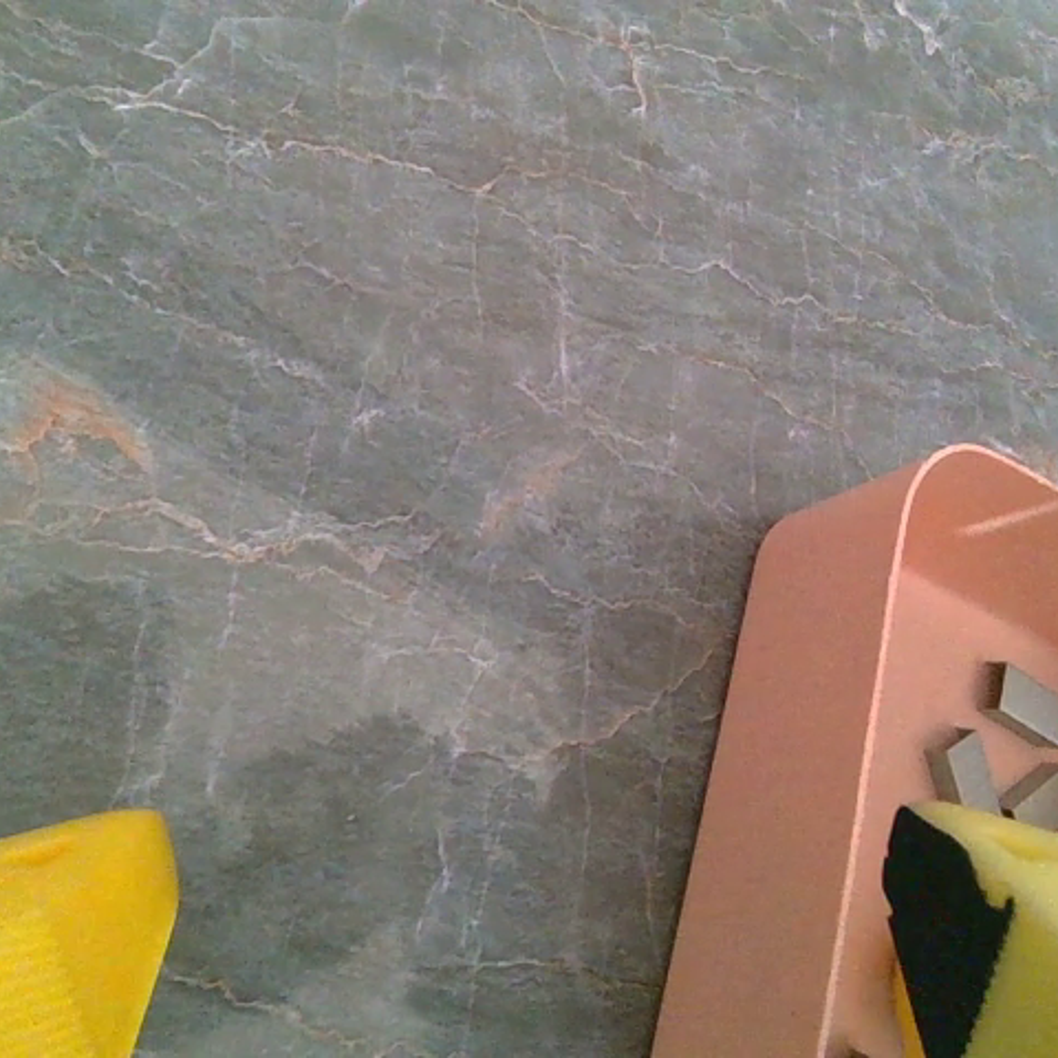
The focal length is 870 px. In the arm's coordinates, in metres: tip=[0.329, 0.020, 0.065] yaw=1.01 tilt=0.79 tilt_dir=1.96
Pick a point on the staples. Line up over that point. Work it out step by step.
Staples: pixel (1028, 706)
Going straight down, the gripper lands at: (360, 794)
Error right in the image ≈ 0.166 m
Error up in the image ≈ 0.010 m
Image right, in the arm's axes = (cos(yaw), sin(yaw)) = (cos(1.01), sin(1.01)) = (0.532, 0.847)
Image up, in the arm's axes = (-sin(yaw), cos(yaw)) = (-0.847, 0.532)
Move = error right × image right + error up × image up = 0.166 × (0.532, 0.847) + 0.010 × (-0.847, 0.532) = (0.080, 0.146) m
Target = tip + move = (0.329, 0.020) + (0.080, 0.146) = (0.409, 0.166) m
Distance to move = √(0.080² + 0.146²) = 0.166 m
Lined up before the move (within 0.02 m)? 0.166 ≥ 0.02, so no
